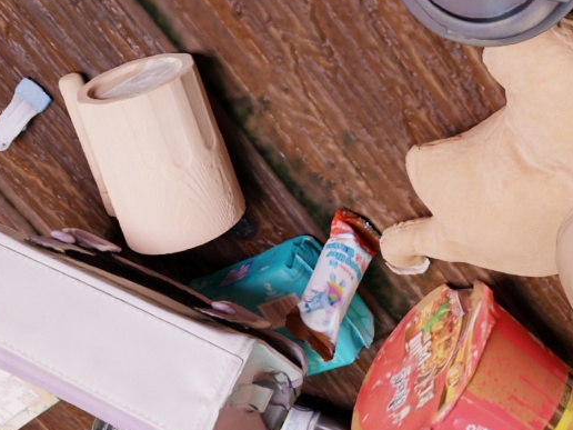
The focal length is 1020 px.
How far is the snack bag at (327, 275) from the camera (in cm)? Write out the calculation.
Endpoints: (360, 215), (306, 343)
Actual size ≈ 9.1 cm
Size in the image = √((360 − 306)² + (343 − 215)²) = 139 px
Distance from the camera = focal length × actual size / size in the image = 1020 × 9.1 / 139 = 66.8 cm
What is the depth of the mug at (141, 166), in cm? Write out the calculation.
Endpoints: (122, 64), (192, 249)
Actual size ≈ 12.9 cm
Size in the image = √((192 − 122)² + (249 − 64)²) = 198 px
Distance from the camera = focal length × actual size / size in the image = 1020 × 12.9 / 198 = 66.5 cm
